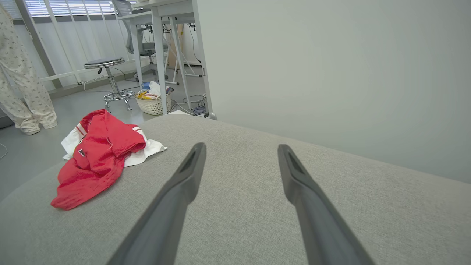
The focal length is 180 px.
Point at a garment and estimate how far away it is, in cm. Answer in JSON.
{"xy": [99, 154], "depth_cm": 34.8}
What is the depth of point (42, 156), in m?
1.124
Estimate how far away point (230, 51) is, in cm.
67.6
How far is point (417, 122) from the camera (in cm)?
44.4
